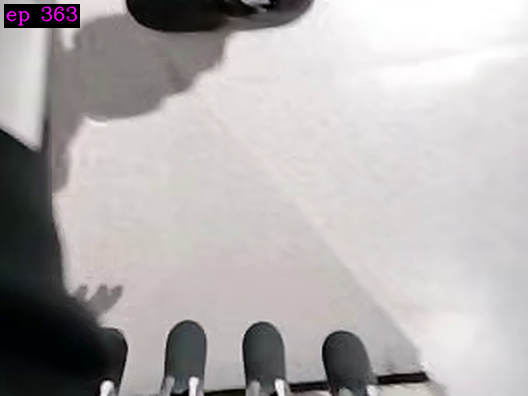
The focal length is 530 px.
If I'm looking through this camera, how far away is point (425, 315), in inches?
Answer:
about 23.3 inches
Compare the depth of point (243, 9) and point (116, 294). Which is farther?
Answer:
point (116, 294)
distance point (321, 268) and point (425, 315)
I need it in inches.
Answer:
about 4.9 inches
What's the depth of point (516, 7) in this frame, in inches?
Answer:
about 19.5 inches
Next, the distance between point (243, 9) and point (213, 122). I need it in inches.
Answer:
about 4.3 inches
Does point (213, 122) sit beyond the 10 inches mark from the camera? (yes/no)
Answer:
yes
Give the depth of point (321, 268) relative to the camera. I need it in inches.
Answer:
about 22.2 inches
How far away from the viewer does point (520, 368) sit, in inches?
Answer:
about 24.6 inches
